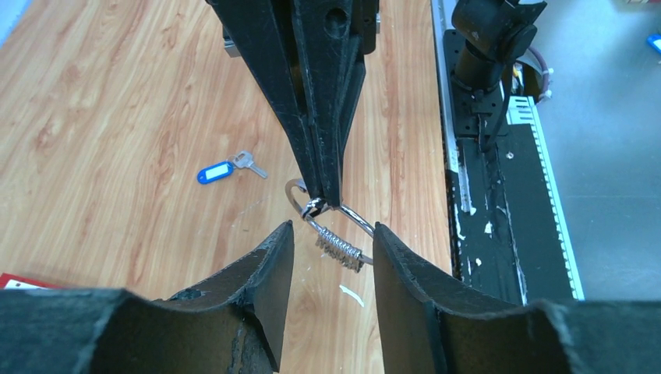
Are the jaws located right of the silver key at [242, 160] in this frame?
yes
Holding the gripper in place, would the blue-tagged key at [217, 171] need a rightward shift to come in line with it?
yes
